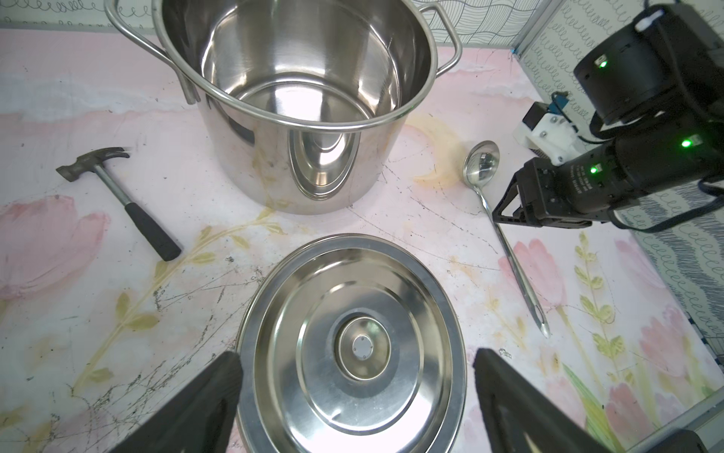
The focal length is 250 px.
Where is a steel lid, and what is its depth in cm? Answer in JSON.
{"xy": [350, 348], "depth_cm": 27.6}
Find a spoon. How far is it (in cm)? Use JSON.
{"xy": [483, 157], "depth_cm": 40.1}
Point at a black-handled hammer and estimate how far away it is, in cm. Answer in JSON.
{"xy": [89, 162], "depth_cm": 30.2}
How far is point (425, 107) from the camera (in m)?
0.487
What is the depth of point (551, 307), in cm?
37.0
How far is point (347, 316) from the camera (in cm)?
29.0
